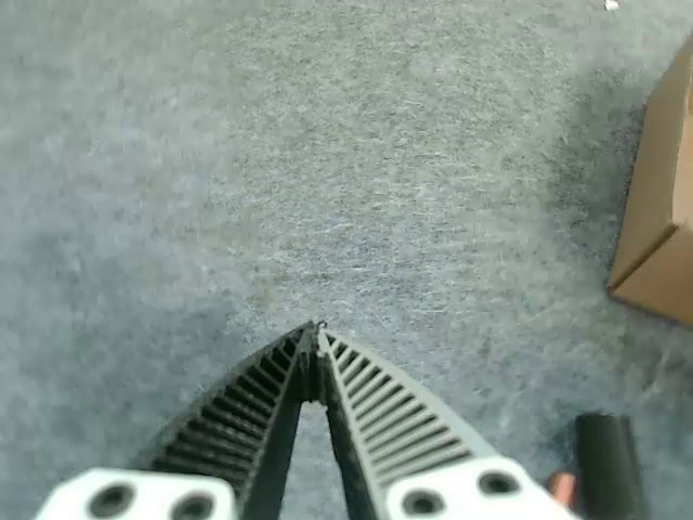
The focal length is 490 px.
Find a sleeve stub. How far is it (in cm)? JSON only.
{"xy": [611, 464], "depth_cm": 16.3}
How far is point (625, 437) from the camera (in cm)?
16.8
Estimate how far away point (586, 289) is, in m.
0.216
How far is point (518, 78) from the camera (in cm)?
29.8
